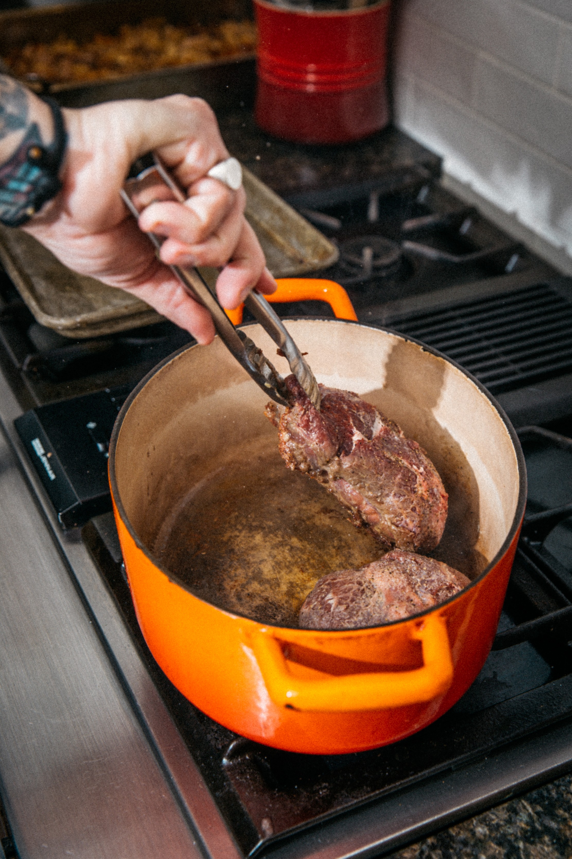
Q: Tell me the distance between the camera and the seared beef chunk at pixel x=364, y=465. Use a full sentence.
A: The distance from the camera to the seared beef chunk at pixel x=364, y=465 is 0.721 meters.
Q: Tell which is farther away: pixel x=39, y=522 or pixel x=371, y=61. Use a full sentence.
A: Of pixel x=39, y=522 and pixel x=371, y=61, the more remote from the camera is pixel x=371, y=61.
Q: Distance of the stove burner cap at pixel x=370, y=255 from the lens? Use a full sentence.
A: Measured from the camera, the stove burner cap at pixel x=370, y=255 is 1.023 meters away.
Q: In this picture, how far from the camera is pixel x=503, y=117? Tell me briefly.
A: The distance from the camera to pixel x=503, y=117 is 1.080 meters.
